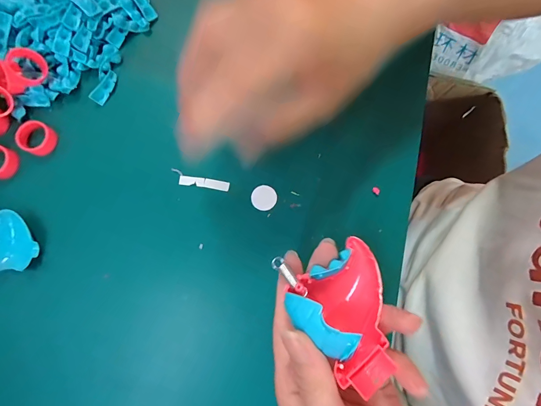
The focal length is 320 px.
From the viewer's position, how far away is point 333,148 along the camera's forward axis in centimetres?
25.9

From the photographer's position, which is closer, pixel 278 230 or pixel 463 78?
pixel 278 230

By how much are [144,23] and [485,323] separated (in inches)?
14.86

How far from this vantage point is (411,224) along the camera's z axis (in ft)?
1.243

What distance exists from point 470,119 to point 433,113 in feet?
0.666

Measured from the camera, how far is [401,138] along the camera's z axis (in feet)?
0.853

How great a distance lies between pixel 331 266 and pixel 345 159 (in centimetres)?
10.7

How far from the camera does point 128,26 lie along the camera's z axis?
10.74 inches

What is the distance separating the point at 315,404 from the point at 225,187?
6.32 inches

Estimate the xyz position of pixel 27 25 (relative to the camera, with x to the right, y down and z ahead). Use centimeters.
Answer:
(-19.2, -14.1, 25.1)

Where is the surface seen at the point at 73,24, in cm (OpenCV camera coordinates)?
(-16.0, -14.4, 25.6)

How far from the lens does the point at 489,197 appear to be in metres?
0.311

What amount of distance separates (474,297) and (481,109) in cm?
62.9

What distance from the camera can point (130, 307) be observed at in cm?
52.0

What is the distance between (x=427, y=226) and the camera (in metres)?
0.355

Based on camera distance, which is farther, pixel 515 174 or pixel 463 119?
pixel 463 119

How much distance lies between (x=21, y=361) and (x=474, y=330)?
482 millimetres

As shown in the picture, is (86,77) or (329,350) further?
(86,77)

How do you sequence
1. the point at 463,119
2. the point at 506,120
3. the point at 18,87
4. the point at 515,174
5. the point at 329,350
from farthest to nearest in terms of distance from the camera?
1. the point at 463,119
2. the point at 506,120
3. the point at 515,174
4. the point at 18,87
5. the point at 329,350

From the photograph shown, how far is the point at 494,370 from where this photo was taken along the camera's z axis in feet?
0.742

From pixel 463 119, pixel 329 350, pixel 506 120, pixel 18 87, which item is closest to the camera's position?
pixel 329 350

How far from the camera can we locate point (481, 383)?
0.226 meters

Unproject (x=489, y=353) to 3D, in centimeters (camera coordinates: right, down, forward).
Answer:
(16.4, 11.2, 23.5)
